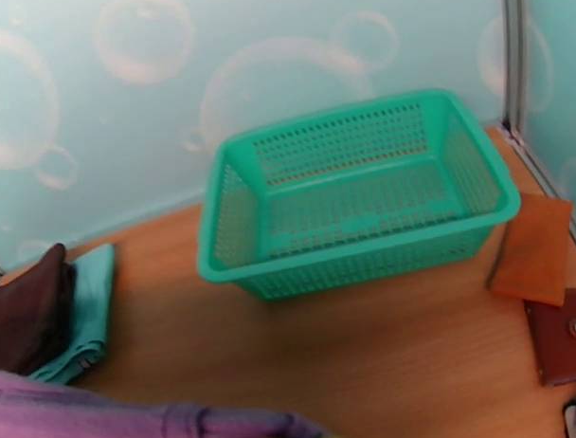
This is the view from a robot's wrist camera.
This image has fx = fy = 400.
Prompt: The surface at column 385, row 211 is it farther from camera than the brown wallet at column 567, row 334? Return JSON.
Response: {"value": true}

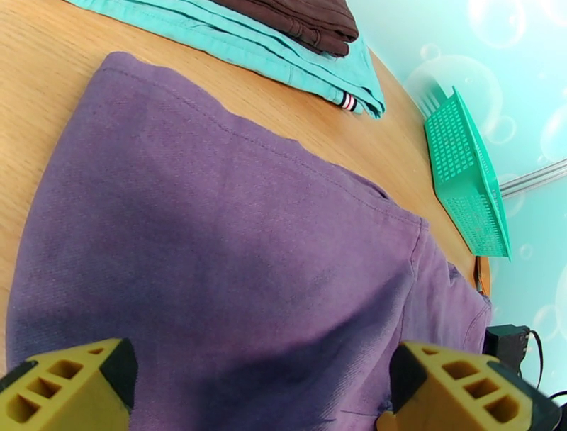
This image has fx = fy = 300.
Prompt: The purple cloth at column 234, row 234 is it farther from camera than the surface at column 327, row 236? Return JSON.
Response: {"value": false}

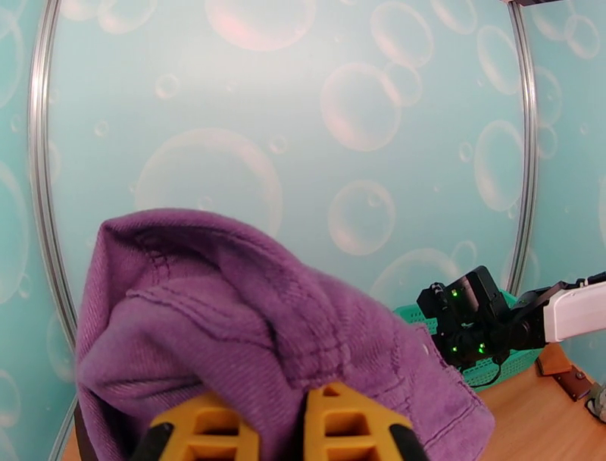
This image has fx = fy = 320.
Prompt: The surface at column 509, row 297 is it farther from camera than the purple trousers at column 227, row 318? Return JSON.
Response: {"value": true}

